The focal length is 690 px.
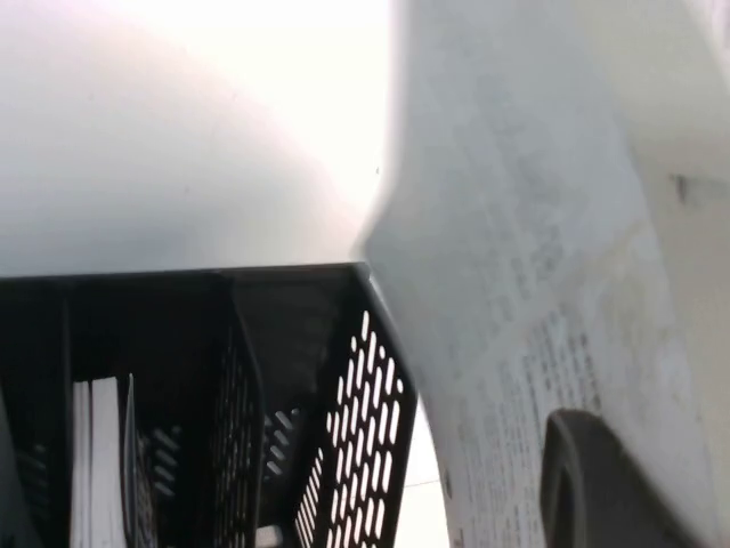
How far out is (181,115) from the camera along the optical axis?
32.0cm

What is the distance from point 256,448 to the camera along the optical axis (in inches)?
13.22

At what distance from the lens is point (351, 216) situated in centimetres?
38.6

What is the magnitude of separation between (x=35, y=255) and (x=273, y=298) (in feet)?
0.392

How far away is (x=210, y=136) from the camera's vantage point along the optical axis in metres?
0.331

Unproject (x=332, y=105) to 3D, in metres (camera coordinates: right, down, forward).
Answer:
(-0.014, -0.089, 0.345)

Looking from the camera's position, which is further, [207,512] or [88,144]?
[207,512]

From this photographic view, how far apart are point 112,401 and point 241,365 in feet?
0.220

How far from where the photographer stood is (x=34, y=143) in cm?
30.4

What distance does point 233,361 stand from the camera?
0.369 m

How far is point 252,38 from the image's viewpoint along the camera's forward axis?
30.8 centimetres

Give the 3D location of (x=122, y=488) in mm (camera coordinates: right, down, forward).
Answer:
(-96, 83, 281)

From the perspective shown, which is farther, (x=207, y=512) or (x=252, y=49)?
(x=207, y=512)

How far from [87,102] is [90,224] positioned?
0.063 meters

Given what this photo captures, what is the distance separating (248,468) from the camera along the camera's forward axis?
347 millimetres

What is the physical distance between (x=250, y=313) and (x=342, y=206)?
0.079 meters

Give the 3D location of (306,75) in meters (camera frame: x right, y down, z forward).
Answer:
(-0.026, -0.099, 0.329)

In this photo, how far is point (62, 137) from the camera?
1.008ft

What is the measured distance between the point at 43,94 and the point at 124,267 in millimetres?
96

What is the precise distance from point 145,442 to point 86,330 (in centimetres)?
9.9
